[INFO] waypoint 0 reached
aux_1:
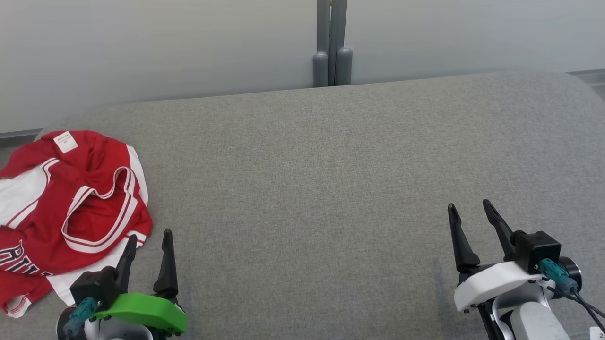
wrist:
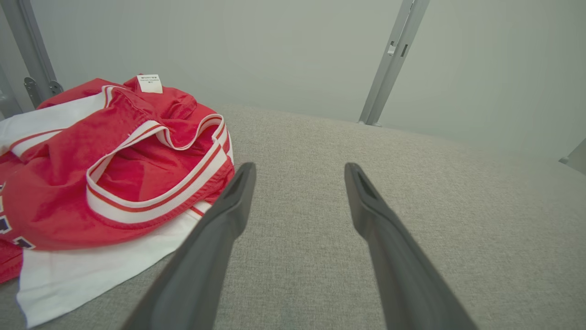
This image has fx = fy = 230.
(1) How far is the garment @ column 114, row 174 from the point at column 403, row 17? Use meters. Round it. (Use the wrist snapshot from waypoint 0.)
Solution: ~0.74 m.
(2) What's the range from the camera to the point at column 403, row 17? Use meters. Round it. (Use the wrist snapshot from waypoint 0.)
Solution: ~0.61 m.
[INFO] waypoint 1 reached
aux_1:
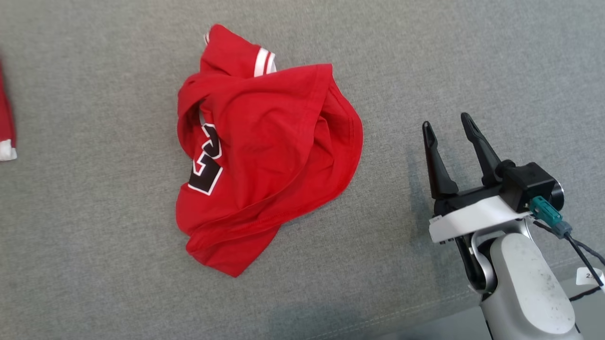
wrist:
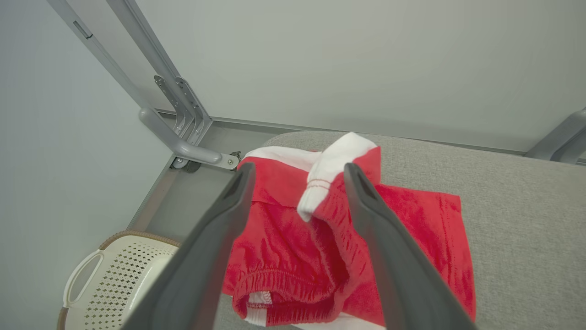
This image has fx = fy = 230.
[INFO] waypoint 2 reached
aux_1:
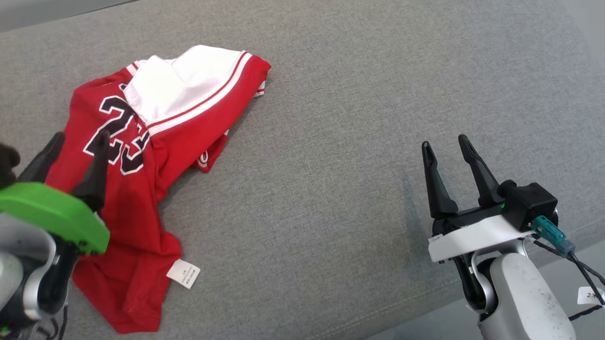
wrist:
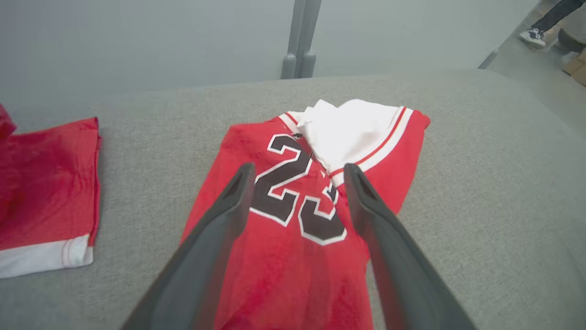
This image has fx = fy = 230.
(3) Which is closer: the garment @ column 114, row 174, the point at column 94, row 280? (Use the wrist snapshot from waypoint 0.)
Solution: The point at column 94, row 280.
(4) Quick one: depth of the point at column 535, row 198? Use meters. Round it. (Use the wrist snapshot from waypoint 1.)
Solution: ~0.23 m.
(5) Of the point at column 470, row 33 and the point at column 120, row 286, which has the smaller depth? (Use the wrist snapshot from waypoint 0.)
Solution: The point at column 120, row 286.
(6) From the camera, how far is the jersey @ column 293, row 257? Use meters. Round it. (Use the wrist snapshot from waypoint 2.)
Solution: ~0.15 m.
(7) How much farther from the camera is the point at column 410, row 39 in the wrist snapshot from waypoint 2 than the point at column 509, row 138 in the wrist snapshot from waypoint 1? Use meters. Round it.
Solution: 0.23 m.
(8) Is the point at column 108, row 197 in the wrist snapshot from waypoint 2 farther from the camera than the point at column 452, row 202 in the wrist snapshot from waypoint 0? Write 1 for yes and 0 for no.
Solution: 0
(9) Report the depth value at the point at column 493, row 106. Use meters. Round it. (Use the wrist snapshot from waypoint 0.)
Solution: ~0.78 m.
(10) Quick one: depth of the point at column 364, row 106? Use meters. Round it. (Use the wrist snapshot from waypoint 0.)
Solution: ~0.76 m.
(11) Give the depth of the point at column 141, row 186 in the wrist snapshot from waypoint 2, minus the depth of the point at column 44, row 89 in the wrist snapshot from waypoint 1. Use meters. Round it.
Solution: -0.14 m.
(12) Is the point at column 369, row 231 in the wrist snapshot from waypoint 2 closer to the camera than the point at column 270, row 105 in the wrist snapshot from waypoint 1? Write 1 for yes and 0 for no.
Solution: 1
